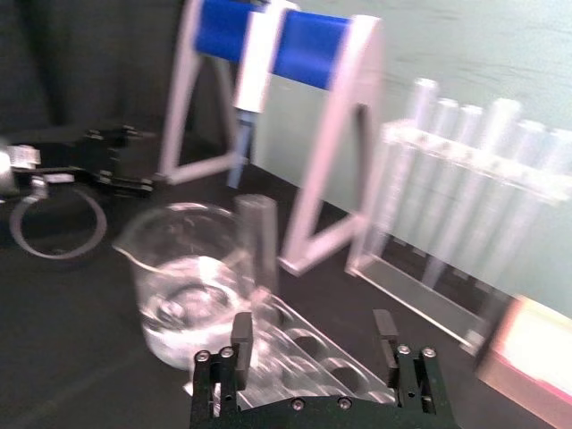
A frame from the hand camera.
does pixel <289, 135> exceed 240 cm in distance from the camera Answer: No
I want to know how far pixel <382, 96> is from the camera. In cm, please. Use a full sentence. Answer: Seen from the camera, pixel <382, 96> lies at a depth of 76.9 cm.
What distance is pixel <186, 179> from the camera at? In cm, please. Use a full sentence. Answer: The depth of pixel <186, 179> is 60.4 cm.
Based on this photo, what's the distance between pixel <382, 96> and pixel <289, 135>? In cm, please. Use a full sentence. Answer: The real-world distance between pixel <382, 96> and pixel <289, 135> is approximately 29.3 cm.
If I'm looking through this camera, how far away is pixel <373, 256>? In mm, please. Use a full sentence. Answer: Seen from the camera, pixel <373, 256> lies at a depth of 457 mm.
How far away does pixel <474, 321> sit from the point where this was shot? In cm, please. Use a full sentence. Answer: In this image, the depth of pixel <474, 321> is roughly 38.5 cm.
